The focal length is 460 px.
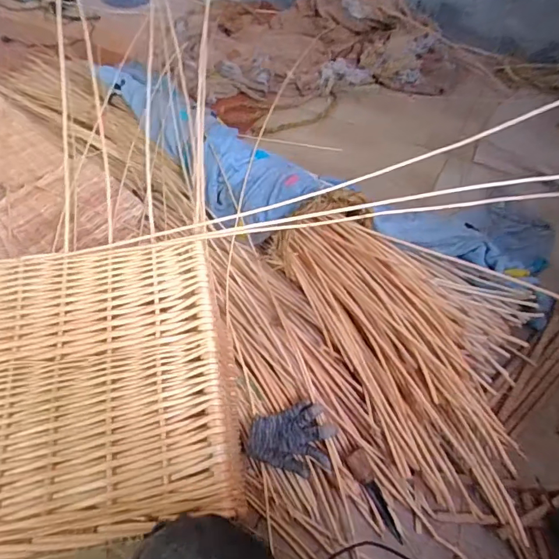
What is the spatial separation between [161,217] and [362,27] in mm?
957

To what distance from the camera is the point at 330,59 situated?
144.3cm

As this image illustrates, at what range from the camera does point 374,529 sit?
75.5cm

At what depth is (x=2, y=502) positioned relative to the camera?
0.479 meters

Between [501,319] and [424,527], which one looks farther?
[501,319]

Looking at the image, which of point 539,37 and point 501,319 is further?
point 539,37

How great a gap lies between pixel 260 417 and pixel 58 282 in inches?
16.37

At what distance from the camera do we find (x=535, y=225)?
43.96 inches

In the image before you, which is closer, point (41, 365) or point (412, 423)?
point (41, 365)

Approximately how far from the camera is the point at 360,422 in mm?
808

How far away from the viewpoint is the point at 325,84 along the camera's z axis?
1394 millimetres

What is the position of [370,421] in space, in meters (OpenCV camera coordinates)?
(0.159, 0.249, 0.802)

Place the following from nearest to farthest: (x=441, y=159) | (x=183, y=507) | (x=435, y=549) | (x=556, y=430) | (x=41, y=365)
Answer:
(x=183, y=507) < (x=41, y=365) < (x=435, y=549) < (x=556, y=430) < (x=441, y=159)

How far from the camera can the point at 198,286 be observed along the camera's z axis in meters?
0.586

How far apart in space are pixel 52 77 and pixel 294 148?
764 mm

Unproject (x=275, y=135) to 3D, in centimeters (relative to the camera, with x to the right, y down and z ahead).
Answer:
(-1.1, -43.5, 137.9)

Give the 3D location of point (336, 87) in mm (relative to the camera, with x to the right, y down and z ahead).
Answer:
(172, -582, 1388)

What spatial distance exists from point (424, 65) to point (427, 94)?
0.297 feet

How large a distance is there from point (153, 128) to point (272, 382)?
713 mm

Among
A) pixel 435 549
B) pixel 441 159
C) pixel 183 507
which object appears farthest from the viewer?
pixel 441 159

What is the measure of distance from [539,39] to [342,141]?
697 mm

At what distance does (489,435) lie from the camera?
68.8 cm

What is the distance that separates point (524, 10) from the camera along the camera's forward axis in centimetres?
135.7
